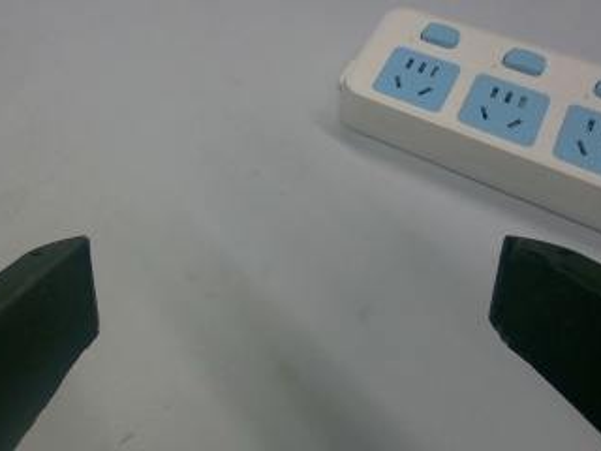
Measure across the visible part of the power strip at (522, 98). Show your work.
Real size ≈ 7.5 cm
Edge pixels: (489, 185), (542, 48)
Apparent size = √((542 - 489)² + (185 - 48)²) = 147 px
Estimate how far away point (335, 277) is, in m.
0.19
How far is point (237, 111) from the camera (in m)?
0.23
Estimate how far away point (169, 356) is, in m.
0.18
